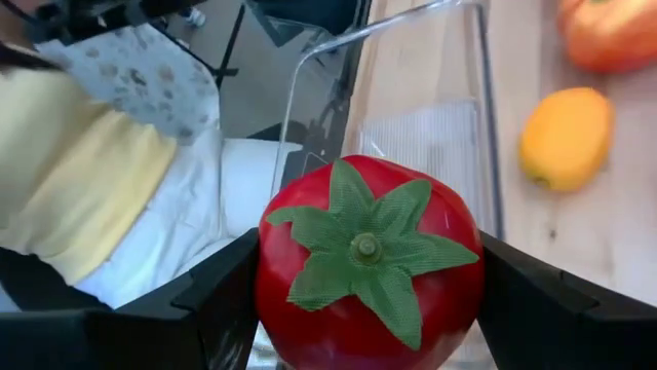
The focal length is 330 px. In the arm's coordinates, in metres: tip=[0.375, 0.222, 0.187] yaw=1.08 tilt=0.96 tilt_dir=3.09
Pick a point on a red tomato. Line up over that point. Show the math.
Red tomato: at (370, 268)
Going straight down, the gripper lands at: (366, 245)
Gap right in the image: about 0.012 m
Gap up in the image: about -0.014 m
Image right, in the arm's axes = (cos(yaw), sin(yaw)) = (cos(1.08), sin(1.08)) = (0.471, 0.882)
Image up, in the arm's axes = (-sin(yaw), cos(yaw)) = (-0.882, 0.471)
Move = gap right * image right + gap up * image up = 0.012 * (0.471, 0.882) + (-0.014) * (-0.882, 0.471) = (0.018, 0.004) m
Goal = tip + move = (0.375, 0.222) + (0.018, 0.004) = (0.393, 0.226) m
Length of the move = sqrt(0.018^2 + 0.004^2) = 0.018 m
Lined up before the move (within 0.02 m)? 0.018 < 0.02, so yes
